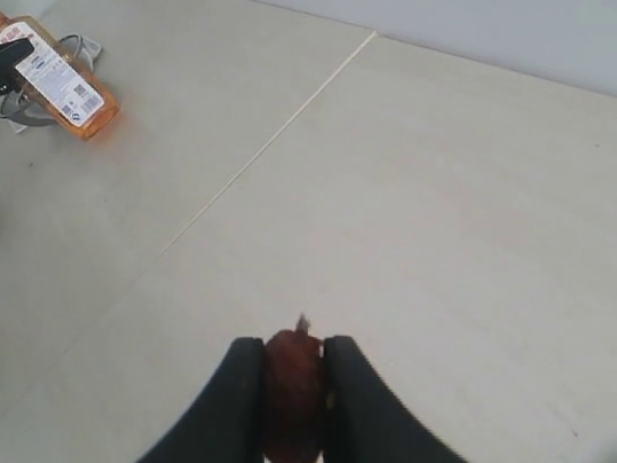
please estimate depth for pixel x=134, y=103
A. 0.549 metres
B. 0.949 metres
B. 0.949 metres
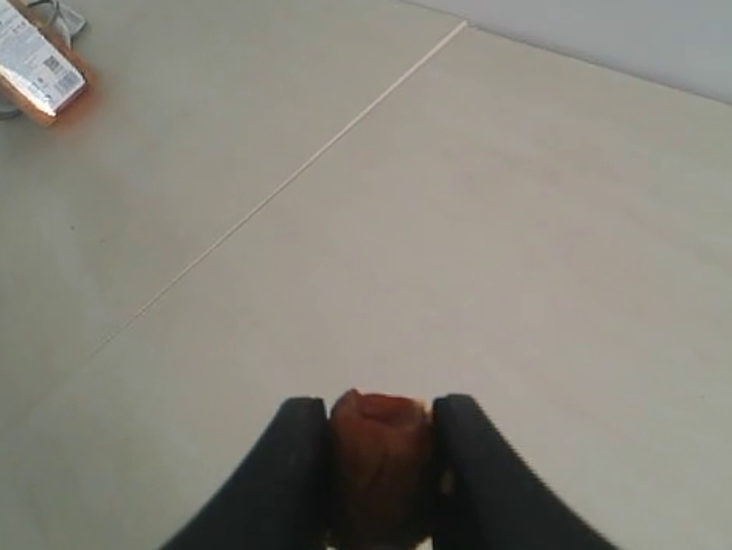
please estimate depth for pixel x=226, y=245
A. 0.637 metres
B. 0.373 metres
A. 0.637 metres
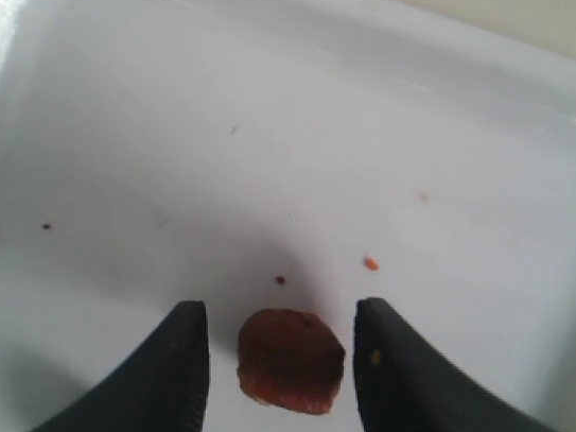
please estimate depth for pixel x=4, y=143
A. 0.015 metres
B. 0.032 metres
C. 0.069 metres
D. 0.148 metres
D. 0.148 metres
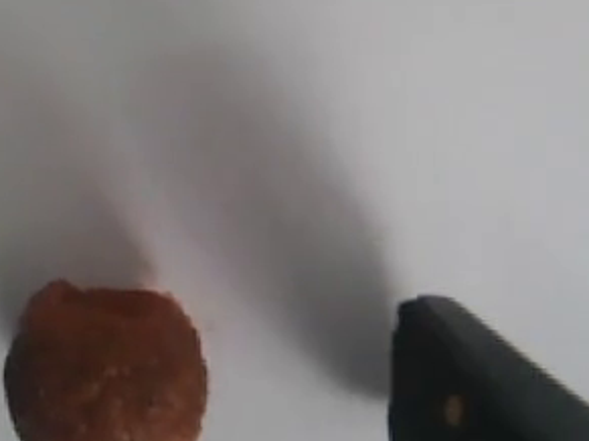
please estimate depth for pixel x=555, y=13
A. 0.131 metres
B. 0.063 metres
A. 0.131 metres
